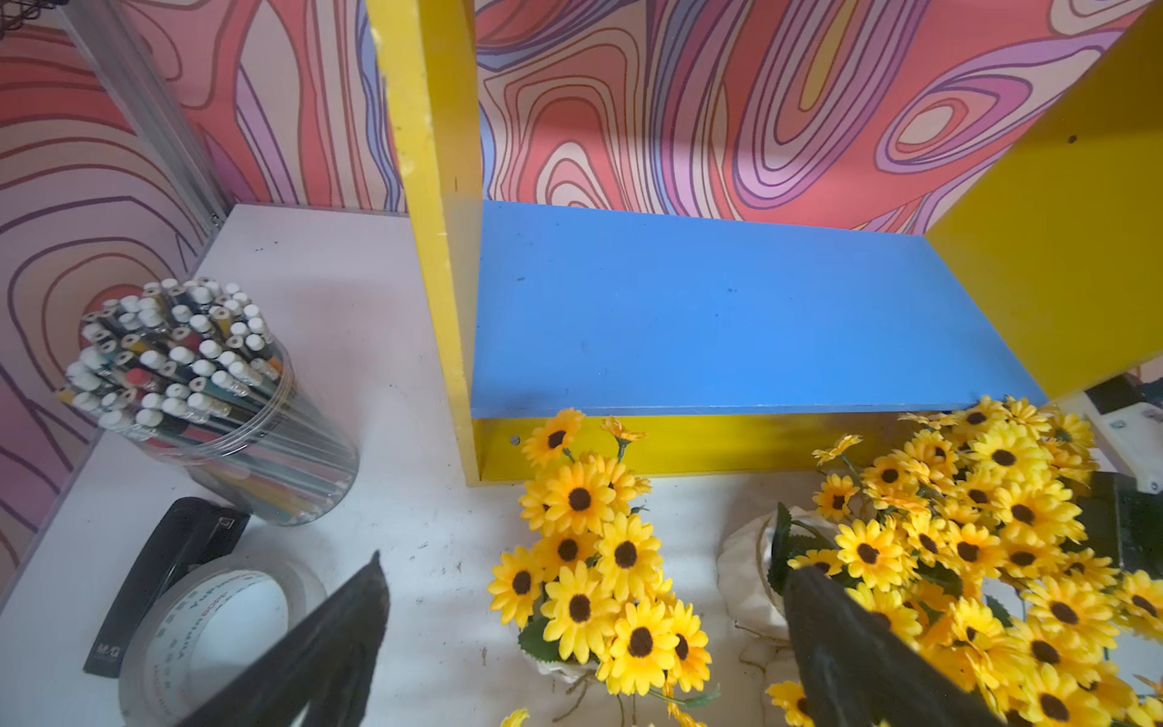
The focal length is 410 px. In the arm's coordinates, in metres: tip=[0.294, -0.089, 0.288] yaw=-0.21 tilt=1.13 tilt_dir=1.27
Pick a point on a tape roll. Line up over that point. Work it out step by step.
Tape roll: pixel (214, 623)
Spot straight below the gripper: (523, 648)
Gap right in the picture ~ -0.217 m
Gap up in the picture ~ 0.017 m
Picture right, in the arm's axes = (cos(yaw), sin(yaw)) = (cos(-0.21), sin(-0.21)) = (0.978, -0.208)
Picture up, in the arm's axes = (-sin(yaw), cos(yaw)) = (0.208, 0.978)
Move = gap right * picture right + gap up * picture up = -0.217 * (0.978, -0.208) + 0.017 * (0.208, 0.978) = (-0.209, 0.062) m
New position = tip + move = (0.294, -0.089) + (-0.209, 0.062) = (0.085, -0.027) m
Length of the move = sqrt((-0.209)**2 + 0.062**2) = 0.218 m
Lined up already (within 0.02 m)? 0.218 >= 0.02, so no
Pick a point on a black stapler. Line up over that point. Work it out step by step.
Black stapler: pixel (170, 567)
Spot straight below the gripper: (523, 648)
Gap right in the picture ~ -0.237 m
Gap up in the picture ~ 0.043 m
Picture right, in the arm's axes = (cos(yaw), sin(yaw)) = (cos(-0.21), sin(-0.21)) = (0.978, -0.208)
Picture up, in the arm's axes = (-sin(yaw), cos(yaw)) = (0.208, 0.978)
Move = gap right * picture right + gap up * picture up = -0.237 * (0.978, -0.208) + 0.043 * (0.208, 0.978) = (-0.223, 0.091) m
New position = tip + move = (0.294, -0.089) + (-0.223, 0.091) = (0.071, 0.002) m
Length of the move = sqrt((-0.223)**2 + 0.091**2) = 0.241 m
Lined up already (within 0.02 m)? 0.241 >= 0.02, so no
